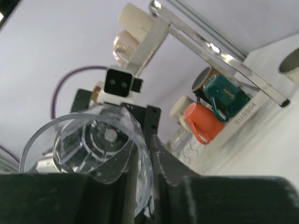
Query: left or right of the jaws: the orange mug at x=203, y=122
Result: right
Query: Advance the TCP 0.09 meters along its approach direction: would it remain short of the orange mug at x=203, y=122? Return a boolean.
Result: True
